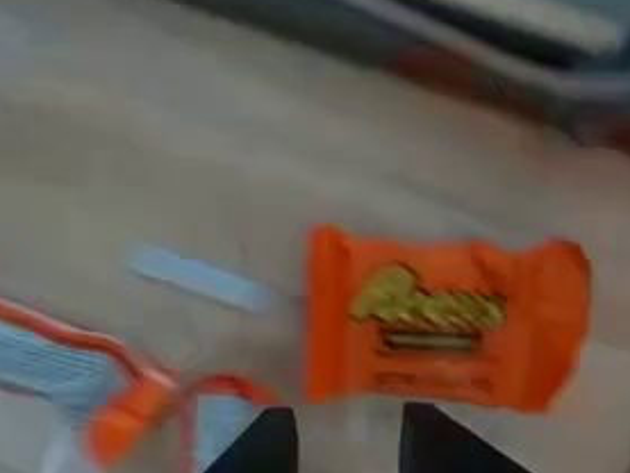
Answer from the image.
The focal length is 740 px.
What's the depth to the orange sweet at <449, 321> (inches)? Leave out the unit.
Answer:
8.3
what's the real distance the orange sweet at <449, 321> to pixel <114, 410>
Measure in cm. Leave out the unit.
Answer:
9.9
